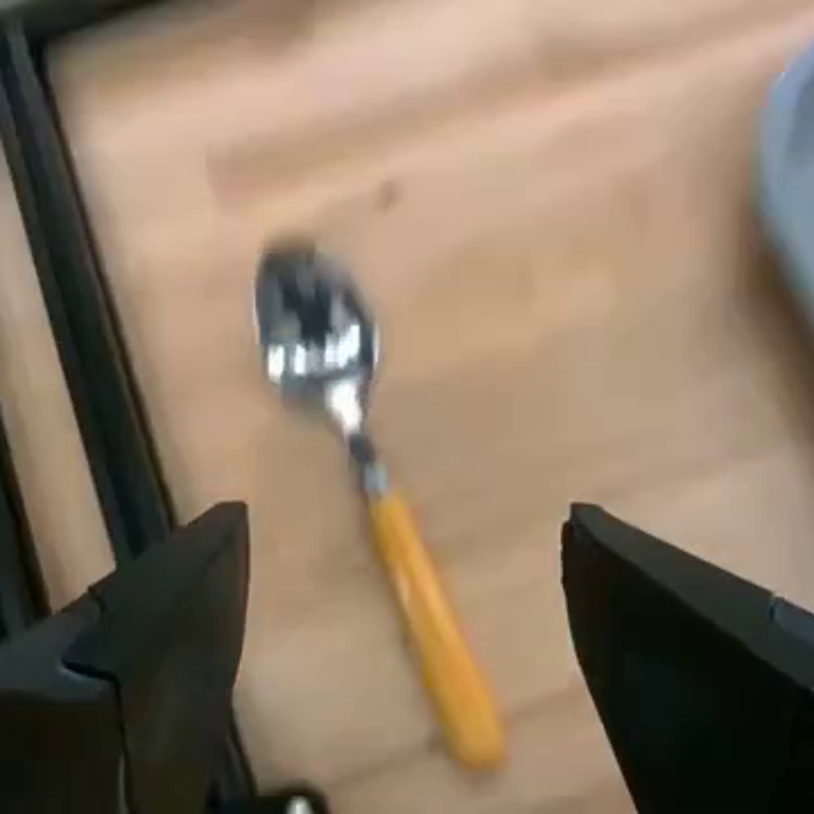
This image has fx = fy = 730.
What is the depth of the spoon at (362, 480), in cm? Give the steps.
Physical size ≈ 19.5 cm
Edge pixels: (287, 242), (444, 736)
Size in the image = √((444 - 287)² + (736 - 242)²) = 518 px
Distance = focal length × physical size / size in the image = 730 × 19.5 / 518 = 27.5 cm
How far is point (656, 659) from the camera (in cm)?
7.8
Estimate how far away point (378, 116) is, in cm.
30.3
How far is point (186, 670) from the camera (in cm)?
7.5
